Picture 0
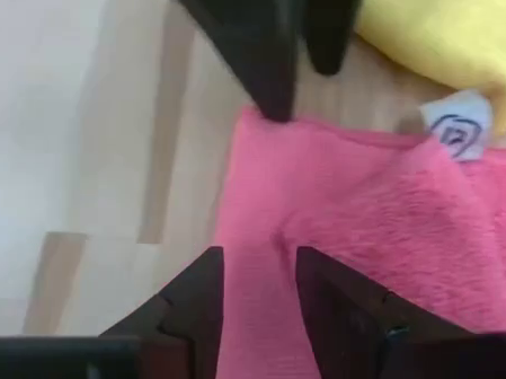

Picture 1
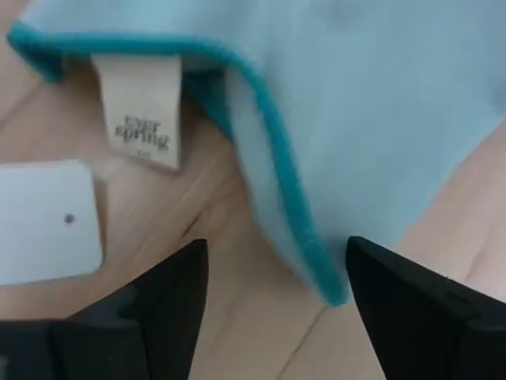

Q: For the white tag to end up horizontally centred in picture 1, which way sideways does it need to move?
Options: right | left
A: right
